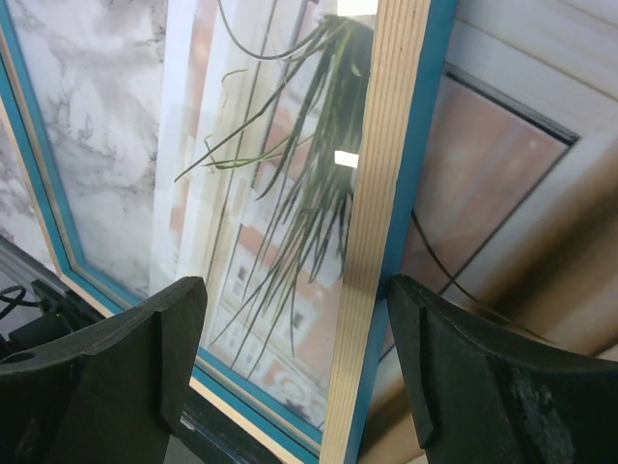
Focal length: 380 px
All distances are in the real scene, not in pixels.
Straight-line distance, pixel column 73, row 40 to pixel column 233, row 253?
~16.8 cm.

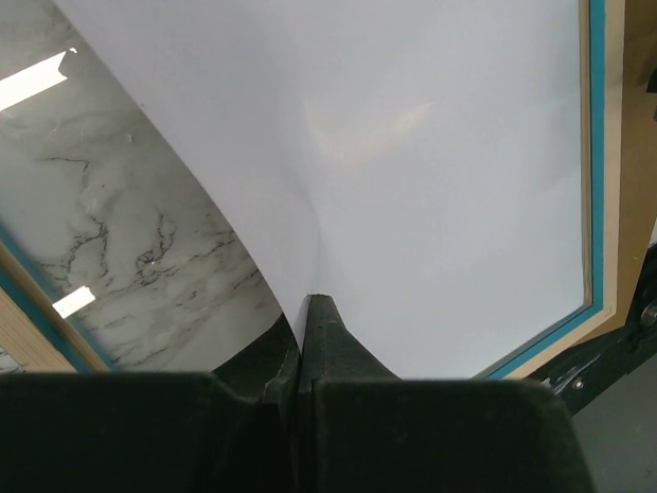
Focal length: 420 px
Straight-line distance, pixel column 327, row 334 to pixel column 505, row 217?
~20.1 cm.

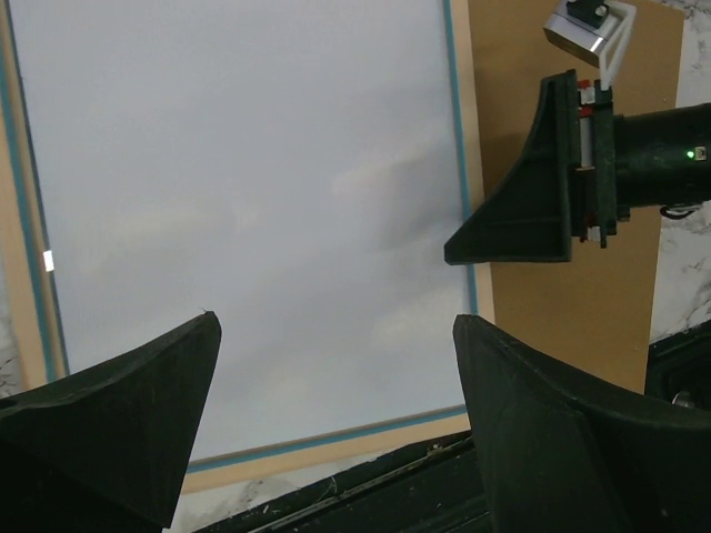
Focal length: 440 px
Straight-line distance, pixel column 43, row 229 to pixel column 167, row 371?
~25.1 cm.

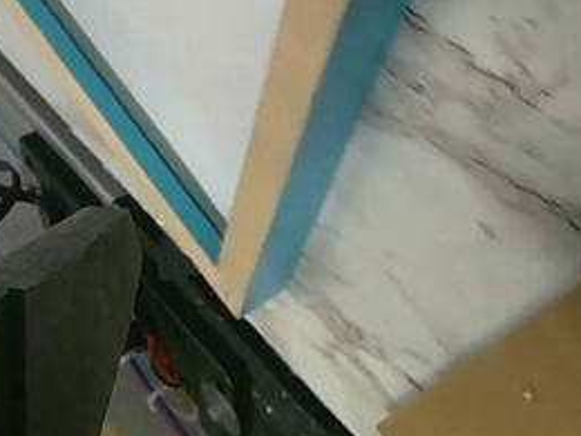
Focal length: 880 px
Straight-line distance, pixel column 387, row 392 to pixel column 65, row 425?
~16.9 cm.

